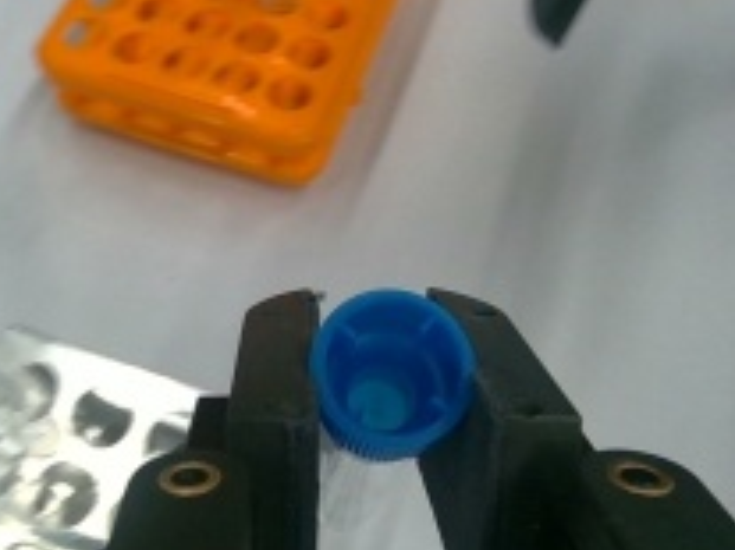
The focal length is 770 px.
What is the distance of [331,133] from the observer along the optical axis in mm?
326

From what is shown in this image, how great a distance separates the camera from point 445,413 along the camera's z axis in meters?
0.086

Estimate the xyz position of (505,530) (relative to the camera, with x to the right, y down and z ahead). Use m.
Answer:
(0.014, 0.026, 0.078)

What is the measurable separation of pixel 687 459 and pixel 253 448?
0.870 ft

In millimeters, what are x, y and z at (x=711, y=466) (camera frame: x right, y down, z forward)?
(129, 73, 299)

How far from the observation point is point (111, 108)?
32.5cm

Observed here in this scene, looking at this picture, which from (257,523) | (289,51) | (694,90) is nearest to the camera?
(257,523)

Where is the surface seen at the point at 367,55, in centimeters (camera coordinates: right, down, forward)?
(-0.1, -9.8, 34.7)

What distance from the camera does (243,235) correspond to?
1.070 feet

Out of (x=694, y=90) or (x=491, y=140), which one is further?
(x=694, y=90)

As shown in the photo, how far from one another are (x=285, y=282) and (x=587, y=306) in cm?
12.5

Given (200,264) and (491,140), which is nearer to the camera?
(200,264)

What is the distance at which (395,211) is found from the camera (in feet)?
1.114

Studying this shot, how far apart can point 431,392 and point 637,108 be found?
0.324 metres

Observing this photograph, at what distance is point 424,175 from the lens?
1.146 ft

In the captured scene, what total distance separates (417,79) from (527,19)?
0.071 metres

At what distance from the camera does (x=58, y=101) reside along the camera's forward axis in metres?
0.350

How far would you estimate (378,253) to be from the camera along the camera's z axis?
32.9 cm

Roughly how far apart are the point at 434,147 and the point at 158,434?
200 millimetres

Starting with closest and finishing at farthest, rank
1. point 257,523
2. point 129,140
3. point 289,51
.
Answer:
point 257,523, point 289,51, point 129,140

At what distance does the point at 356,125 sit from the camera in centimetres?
35.9

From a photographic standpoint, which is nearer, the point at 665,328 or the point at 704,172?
the point at 665,328

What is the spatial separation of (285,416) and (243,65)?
25.5 cm
